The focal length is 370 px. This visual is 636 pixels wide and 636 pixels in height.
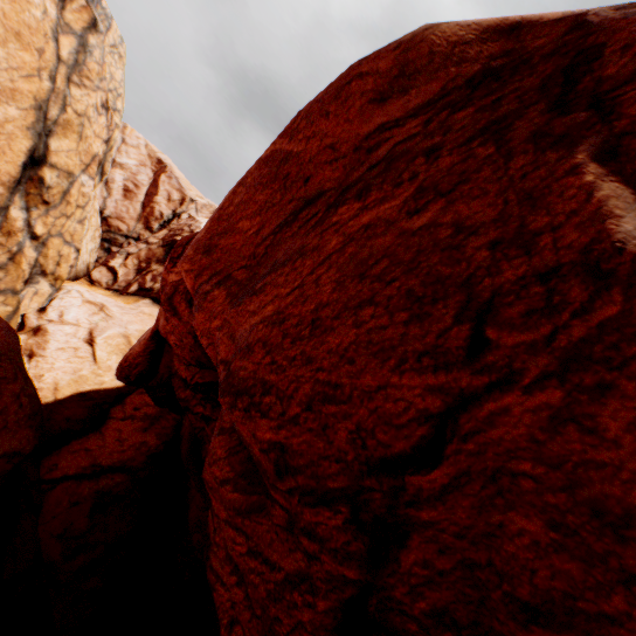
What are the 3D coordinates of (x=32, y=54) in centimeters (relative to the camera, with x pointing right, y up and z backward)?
(-1221, 1126, -1592)

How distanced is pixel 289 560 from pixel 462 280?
361 cm

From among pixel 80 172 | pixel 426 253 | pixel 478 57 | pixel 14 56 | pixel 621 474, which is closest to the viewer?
pixel 621 474

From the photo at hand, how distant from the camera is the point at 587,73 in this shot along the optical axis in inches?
156

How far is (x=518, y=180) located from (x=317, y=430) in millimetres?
3003

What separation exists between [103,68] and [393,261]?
23944 mm

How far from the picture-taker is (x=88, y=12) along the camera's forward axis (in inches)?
708

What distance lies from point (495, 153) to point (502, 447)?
9.10ft

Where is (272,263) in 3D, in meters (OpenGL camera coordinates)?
(-0.60, 0.73, -4.98)

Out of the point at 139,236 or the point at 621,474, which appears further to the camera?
the point at 139,236

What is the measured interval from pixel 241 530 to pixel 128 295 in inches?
956

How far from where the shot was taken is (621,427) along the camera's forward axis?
2463mm

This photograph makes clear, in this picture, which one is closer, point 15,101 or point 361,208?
point 361,208

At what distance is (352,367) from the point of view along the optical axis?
3520 mm

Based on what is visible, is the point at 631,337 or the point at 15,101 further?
the point at 15,101

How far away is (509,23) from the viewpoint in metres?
4.75

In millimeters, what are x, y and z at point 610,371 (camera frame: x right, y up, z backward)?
(1980, -359, -2549)

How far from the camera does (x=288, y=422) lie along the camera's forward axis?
377 centimetres

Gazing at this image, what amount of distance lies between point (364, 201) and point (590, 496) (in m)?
3.37

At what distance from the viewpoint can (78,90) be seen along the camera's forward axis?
18.8m

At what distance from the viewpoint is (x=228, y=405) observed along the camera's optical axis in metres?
4.45

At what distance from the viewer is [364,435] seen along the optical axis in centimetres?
336

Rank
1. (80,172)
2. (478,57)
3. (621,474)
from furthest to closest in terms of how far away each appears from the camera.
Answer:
1. (80,172)
2. (478,57)
3. (621,474)
